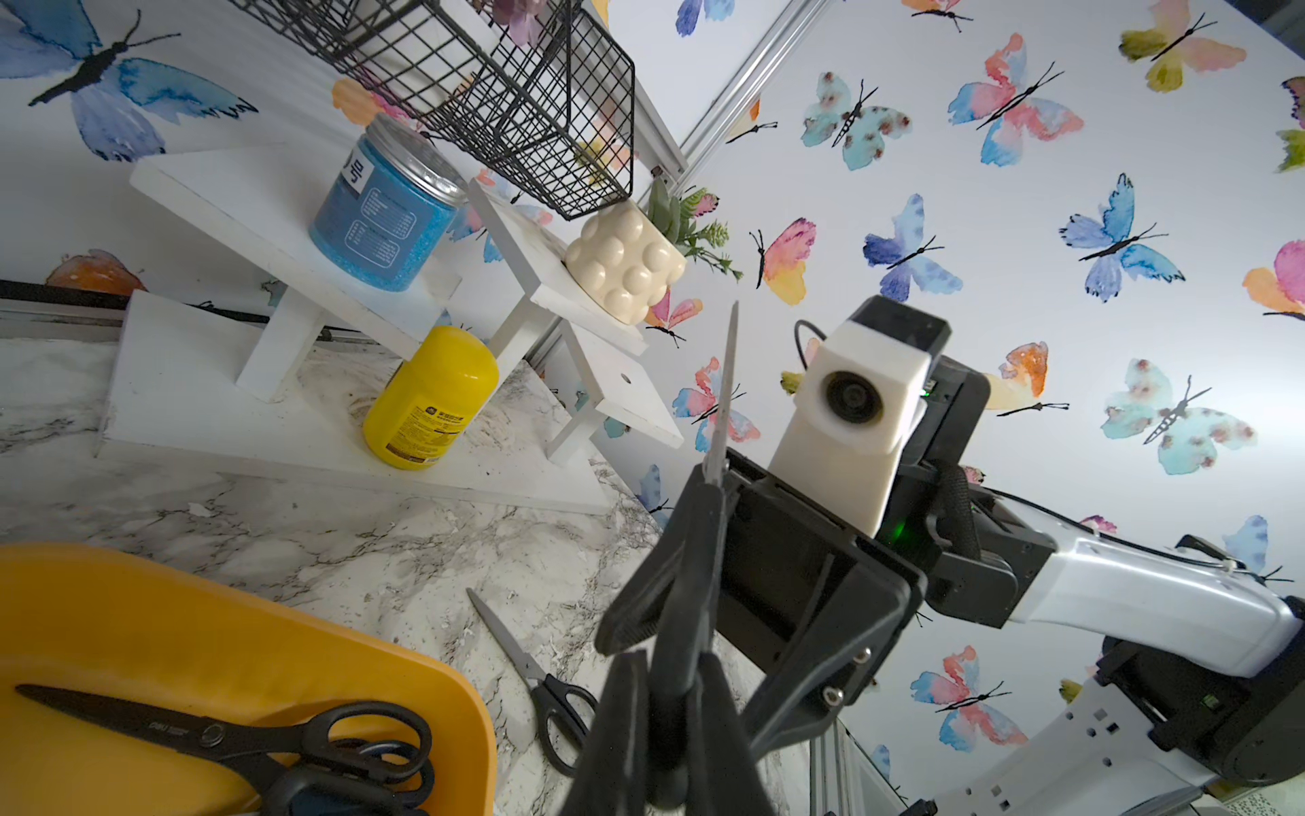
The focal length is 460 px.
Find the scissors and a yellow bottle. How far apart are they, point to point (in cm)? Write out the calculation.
Scissors: pixel (550, 692), depth ≈ 38.7 cm
Yellow bottle: pixel (442, 386), depth ≈ 38.0 cm
Gap in the image plane ≈ 25.8 cm
Depth gap = 38.7 − 38.0 = 0.7 cm
Straight-line distance = √(gap in the image plane² + depth gap²) = √(25.8² + 0.7²) = 25.8 cm
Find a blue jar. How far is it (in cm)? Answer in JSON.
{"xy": [396, 196], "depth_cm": 28.4}
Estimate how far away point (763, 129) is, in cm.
74.5
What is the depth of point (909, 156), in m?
0.667
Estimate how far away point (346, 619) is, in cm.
31.6
